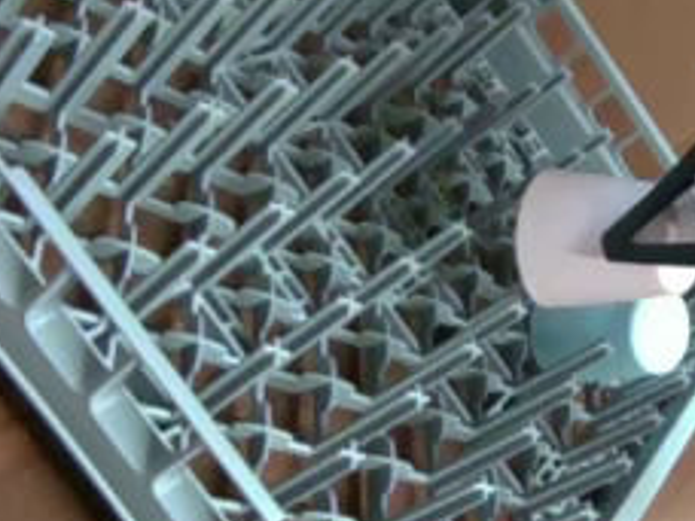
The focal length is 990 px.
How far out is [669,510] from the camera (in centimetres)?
68.8

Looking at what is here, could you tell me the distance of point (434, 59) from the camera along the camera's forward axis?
72.3cm

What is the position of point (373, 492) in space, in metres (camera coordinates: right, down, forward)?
(0.015, 0.123, 0.527)

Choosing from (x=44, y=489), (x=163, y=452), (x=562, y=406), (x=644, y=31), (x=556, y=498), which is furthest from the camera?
(x=644, y=31)

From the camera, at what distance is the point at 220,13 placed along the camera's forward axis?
1.856 feet

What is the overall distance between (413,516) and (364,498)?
45 mm

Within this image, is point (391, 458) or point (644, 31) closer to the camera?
point (391, 458)

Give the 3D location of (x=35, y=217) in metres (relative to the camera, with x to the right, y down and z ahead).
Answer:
(-0.107, -0.014, 0.384)

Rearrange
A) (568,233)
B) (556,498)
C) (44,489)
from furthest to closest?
(556,498) > (568,233) > (44,489)

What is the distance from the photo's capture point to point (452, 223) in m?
0.657

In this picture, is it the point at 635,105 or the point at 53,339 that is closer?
the point at 53,339

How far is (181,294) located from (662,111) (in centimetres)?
58.1

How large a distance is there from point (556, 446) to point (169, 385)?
32.5 cm

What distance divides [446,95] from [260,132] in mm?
180

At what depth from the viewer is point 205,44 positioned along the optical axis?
610 millimetres

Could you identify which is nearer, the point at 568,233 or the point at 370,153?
the point at 568,233

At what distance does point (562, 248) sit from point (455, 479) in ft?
0.476

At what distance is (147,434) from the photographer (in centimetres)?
40.8

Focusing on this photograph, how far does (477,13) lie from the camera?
0.763 metres

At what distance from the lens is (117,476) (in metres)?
0.410

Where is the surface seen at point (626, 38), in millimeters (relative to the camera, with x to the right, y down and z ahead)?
(261, -210, 915)

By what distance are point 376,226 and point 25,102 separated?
0.650ft

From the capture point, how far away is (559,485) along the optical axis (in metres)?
0.575
